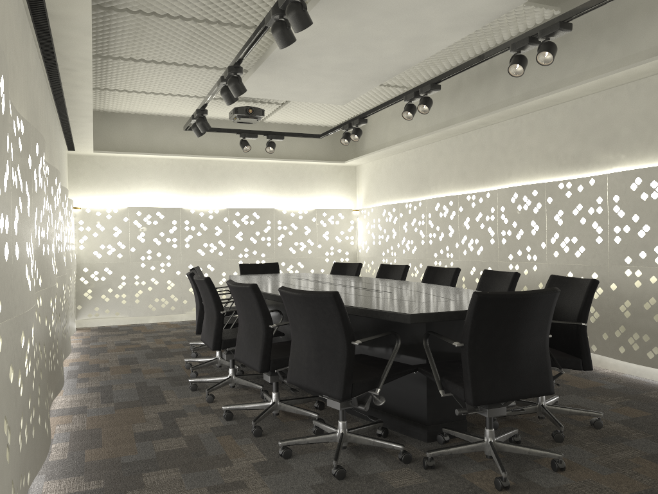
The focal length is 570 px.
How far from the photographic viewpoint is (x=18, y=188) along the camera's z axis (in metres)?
1.77

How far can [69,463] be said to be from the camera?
2.50m

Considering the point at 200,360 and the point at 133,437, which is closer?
the point at 133,437

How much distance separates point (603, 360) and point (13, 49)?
13.5 feet

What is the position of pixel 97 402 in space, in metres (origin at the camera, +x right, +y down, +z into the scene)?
(-1.41, 0.95, 3.48)

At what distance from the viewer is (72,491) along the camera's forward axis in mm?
2214

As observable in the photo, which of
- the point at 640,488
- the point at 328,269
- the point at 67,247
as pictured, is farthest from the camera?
the point at 328,269

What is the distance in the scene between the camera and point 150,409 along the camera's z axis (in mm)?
3309

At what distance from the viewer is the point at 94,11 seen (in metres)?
3.74

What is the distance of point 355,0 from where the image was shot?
2.84m

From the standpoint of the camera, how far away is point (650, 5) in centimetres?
378

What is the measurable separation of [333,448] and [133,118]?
5486 millimetres

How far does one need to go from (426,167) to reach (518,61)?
10.3 ft

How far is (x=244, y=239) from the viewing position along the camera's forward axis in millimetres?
7287

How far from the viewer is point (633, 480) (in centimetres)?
224

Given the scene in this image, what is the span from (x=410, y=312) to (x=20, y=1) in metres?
2.10

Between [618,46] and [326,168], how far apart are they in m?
4.39

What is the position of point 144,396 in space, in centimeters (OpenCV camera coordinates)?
(-116, 94, 359)

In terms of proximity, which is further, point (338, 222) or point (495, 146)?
point (338, 222)

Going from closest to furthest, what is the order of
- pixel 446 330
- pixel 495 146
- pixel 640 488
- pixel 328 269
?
pixel 640 488
pixel 446 330
pixel 495 146
pixel 328 269

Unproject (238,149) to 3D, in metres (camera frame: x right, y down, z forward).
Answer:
(-1.17, -1.26, 7.40)

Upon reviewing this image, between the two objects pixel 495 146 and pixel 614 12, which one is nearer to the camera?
pixel 614 12

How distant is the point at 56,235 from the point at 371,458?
231cm
